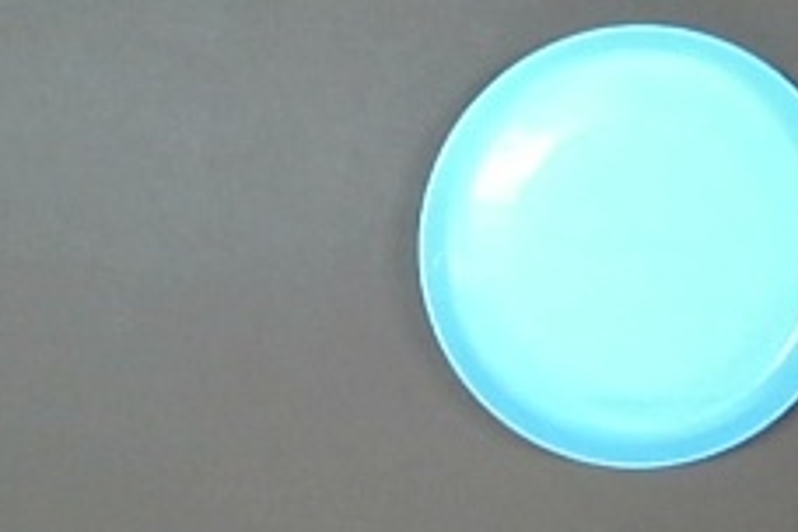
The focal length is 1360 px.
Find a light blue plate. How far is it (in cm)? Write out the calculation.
Location: (638, 208)
Endpoints: (640, 26), (640, 467)
Span in the image = 467 - 26 = 441 px
Physical span: about 18.6 cm
Depth = focal length * physical span / span in the image = 1360 * 18.6 / 441 = 57.4 cm
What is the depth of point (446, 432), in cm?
60.8
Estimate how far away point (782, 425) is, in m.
0.59
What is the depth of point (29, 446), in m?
0.62
